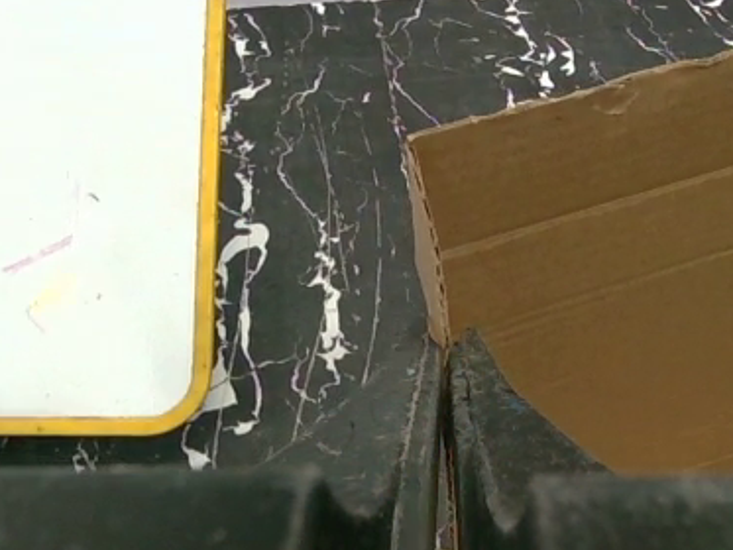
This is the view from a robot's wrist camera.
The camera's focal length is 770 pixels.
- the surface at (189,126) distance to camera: 27.9 centimetres
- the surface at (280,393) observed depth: 30.6 centimetres
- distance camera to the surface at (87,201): 27.8 centimetres
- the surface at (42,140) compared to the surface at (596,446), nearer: The surface at (596,446)
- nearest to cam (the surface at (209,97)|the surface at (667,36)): The surface at (209,97)
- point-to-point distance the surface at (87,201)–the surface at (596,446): 18.9 centimetres
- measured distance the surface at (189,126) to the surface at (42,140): 5.1 centimetres
